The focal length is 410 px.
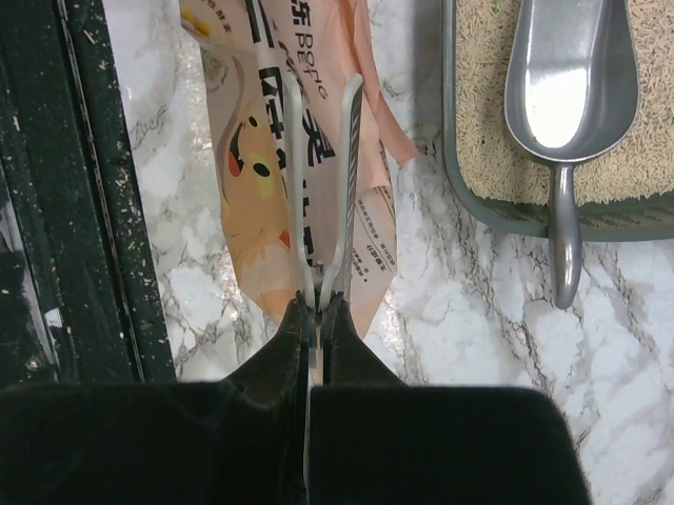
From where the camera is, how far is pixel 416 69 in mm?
316

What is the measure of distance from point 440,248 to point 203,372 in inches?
8.91

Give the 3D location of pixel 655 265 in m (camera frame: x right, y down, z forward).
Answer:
(0.274, 0.010, 0.354)

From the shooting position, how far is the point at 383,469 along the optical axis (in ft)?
0.098

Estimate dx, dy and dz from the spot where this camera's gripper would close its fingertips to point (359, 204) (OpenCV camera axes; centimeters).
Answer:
(1.8, -5.0, 10.5)

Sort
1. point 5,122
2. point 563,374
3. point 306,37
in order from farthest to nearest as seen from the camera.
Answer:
point 563,374, point 5,122, point 306,37

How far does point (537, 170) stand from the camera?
1.071ft

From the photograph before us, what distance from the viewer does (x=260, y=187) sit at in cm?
22.0

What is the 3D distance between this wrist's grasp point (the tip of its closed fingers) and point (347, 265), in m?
0.018

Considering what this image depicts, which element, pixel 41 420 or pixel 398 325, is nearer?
pixel 41 420

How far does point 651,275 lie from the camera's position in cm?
35.5

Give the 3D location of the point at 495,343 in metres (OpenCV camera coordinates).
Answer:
(0.136, 0.078, 0.360)

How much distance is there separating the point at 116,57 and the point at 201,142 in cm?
8.6

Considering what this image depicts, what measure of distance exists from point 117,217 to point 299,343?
0.299 metres

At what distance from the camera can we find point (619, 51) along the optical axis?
0.270 meters

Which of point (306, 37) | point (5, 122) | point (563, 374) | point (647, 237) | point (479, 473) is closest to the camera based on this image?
point (479, 473)

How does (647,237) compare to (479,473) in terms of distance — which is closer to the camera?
(479,473)

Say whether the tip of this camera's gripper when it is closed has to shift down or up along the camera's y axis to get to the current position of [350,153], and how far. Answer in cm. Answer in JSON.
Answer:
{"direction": "up", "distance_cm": 5.0}

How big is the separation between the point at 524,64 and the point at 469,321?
203 mm

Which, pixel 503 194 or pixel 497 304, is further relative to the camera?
pixel 497 304

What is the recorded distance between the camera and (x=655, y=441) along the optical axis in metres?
0.386

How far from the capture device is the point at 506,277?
349mm

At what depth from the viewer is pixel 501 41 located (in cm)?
30.5

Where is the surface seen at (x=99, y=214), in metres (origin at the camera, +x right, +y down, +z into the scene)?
(-0.193, -0.033, 0.329)

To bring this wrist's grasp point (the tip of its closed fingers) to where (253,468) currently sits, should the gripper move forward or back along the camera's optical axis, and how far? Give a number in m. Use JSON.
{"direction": "back", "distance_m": 0.101}

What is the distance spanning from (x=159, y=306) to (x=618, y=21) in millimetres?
394

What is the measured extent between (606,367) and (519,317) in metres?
0.098
